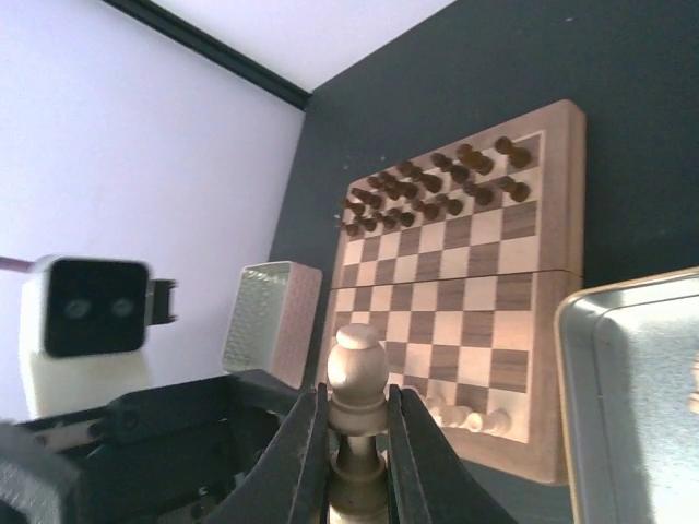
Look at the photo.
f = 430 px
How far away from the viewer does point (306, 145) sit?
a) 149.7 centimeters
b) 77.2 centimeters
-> b)
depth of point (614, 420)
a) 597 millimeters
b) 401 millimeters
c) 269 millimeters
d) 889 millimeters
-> c)
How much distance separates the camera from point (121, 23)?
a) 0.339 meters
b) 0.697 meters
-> b)
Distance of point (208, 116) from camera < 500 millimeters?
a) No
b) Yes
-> a)
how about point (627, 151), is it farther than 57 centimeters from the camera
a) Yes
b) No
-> b)
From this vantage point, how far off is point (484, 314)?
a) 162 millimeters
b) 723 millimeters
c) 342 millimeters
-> c)
